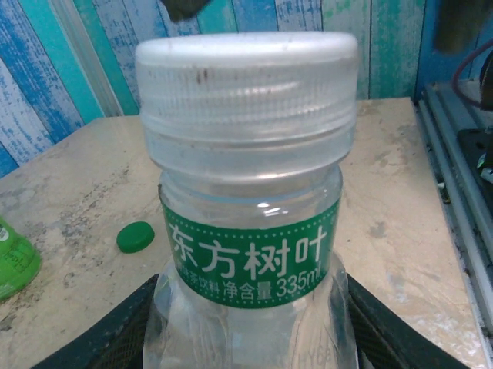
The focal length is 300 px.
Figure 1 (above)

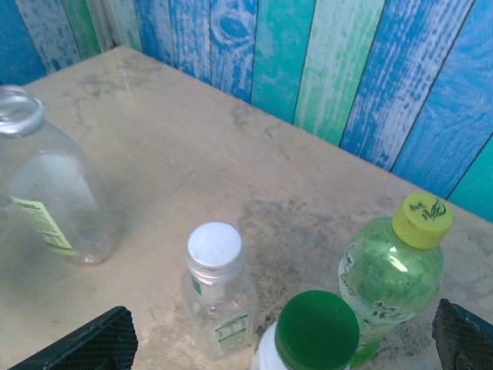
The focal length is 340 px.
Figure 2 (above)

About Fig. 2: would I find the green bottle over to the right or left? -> right
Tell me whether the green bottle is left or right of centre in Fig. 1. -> left
